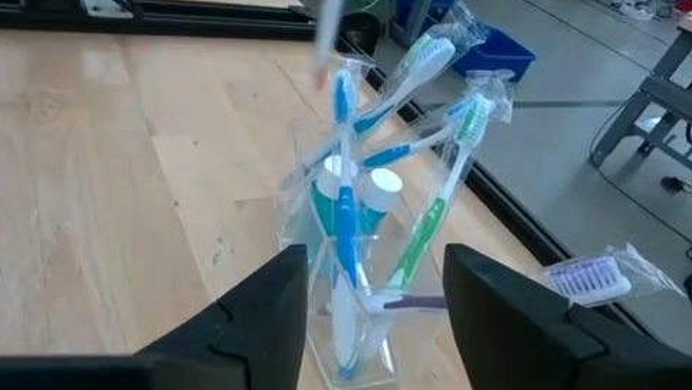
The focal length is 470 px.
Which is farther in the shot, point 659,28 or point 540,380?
point 659,28

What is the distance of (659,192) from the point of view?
254.2cm

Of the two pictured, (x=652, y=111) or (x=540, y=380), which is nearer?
(x=540, y=380)

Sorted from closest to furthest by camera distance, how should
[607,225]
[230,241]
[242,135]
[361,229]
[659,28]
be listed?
[361,229] < [230,241] < [242,135] < [607,225] < [659,28]

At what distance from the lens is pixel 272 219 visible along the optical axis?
38.8 centimetres

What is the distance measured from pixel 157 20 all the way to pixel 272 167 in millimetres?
277

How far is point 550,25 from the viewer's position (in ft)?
14.739

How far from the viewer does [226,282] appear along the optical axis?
0.327 metres

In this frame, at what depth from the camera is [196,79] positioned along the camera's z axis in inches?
20.31

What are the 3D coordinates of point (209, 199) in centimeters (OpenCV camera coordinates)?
(-11.4, 0.3, 38.3)

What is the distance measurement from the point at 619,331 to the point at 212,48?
0.594 metres

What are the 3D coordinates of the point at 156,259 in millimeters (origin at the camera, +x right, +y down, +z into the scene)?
(-134, 46, 324)

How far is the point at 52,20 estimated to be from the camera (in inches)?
19.66

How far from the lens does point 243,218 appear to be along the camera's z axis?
379 mm

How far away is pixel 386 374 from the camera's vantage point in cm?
31.0

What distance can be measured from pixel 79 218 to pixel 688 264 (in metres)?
2.446

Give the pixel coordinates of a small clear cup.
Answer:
[354,266]

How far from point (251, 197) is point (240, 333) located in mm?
343
